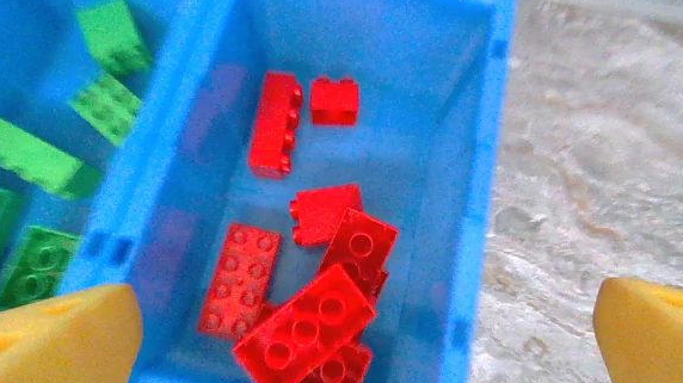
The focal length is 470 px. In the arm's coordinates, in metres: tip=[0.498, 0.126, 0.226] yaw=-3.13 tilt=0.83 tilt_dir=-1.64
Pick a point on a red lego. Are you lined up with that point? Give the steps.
Red lego: pixel (328, 312)
Going straight down, the gripper lands at: (344, 311)
Error right in the image ≈ -0.008 m
Error up in the image ≈ -0.001 m
Image right, in the arm's axes = (cos(yaw), sin(yaw)) = (cos(-3.13), sin(-3.13)) = (-1.000, -0.012)
Image up, in the arm's axes = (-sin(yaw), cos(yaw)) = (0.012, -1.000)
Move = error right × image right + error up × image up = -0.008 × (-1.000, -0.012) + (-0.001) × (0.012, -1.000) = (0.008, 0.001) m
Goal = tip + move = (0.498, 0.126) + (0.008, 0.001) = (0.506, 0.127) m
Distance to move = √(0.008² + 0.001²) = 0.008 m
Lined up (within 0.02 m)? 0.008 < 0.02, so yes
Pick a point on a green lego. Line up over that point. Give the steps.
Green lego: pixel (116, 44)
Going straight down, the gripper lands at: (344, 311)
Error right in the image ≈ -0.148 m
Error up in the image ≈ 0.164 m
Image right, in the arm's axes = (cos(yaw), sin(yaw)) = (cos(-3.13), sin(-3.13)) = (-1.000, -0.012)
Image up, in the arm's axes = (-sin(yaw), cos(yaw)) = (0.012, -1.000)
Move = error right × image right + error up × image up = -0.148 × (-1.000, -0.012) + 0.164 × (0.012, -1.000) = (0.150, -0.162) m
Goal = tip + move = (0.498, 0.126) + (0.150, -0.162) = (0.648, -0.036) m
Distance to move = √(0.150² + (-0.162)²) = 0.221 m
Already lined up (within 0.02 m)? 0.221 ≥ 0.02, so no
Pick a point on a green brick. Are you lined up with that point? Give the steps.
Green brick: pixel (42, 164)
Going straight down, the gripper lands at: (344, 311)
Error right in the image ≈ -0.177 m
Error up in the image ≈ 0.082 m
Image right, in the arm's axes = (cos(yaw), sin(yaw)) = (cos(-3.13), sin(-3.13)) = (-1.000, -0.012)
Image up, in the arm's axes = (-sin(yaw), cos(yaw)) = (0.012, -1.000)
Move = error right × image right + error up × image up = -0.177 × (-1.000, -0.012) + 0.082 × (0.012, -1.000) = (0.178, -0.080) m
Goal = tip + move = (0.498, 0.126) + (0.178, -0.080) = (0.676, 0.046) m
Distance to move = √(0.178² + (-0.080)²) = 0.195 m
Lined up (within 0.02 m)? 0.195 ≥ 0.02, so no
